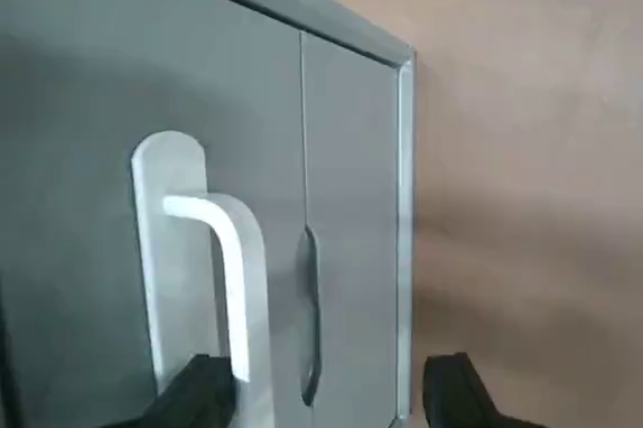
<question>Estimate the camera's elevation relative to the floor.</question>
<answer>approximately 36.4 centimetres</answer>
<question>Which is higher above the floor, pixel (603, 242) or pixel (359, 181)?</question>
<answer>pixel (359, 181)</answer>
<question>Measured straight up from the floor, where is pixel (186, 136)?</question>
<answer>approximately 24.7 centimetres</answer>
